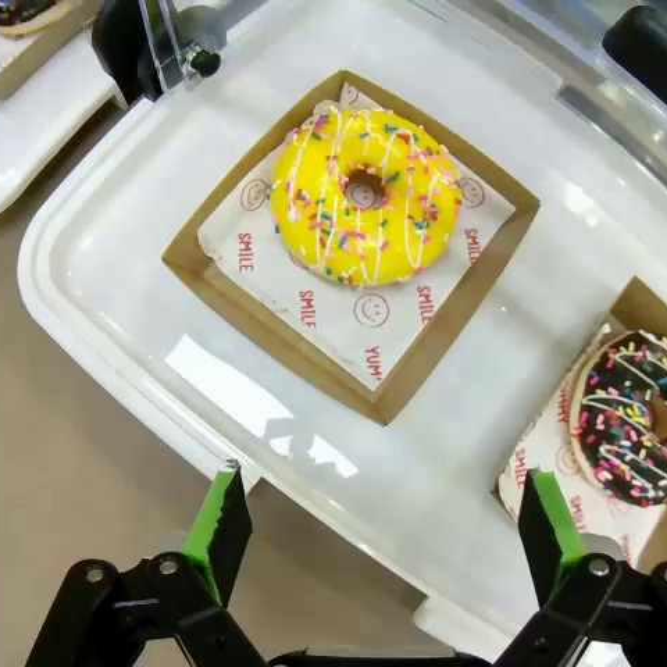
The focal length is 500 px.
Tell me how wide the cardboard tray at [382, 402] is.
=> Roughly 13.5 centimetres.
How wide should I open the fingers to get around the yellow sprinkled donut?
=> About 9.0 centimetres, judging by the image.
What's the range from the camera to the paper box at [663, 534]?
=> Close to 24.5 centimetres.
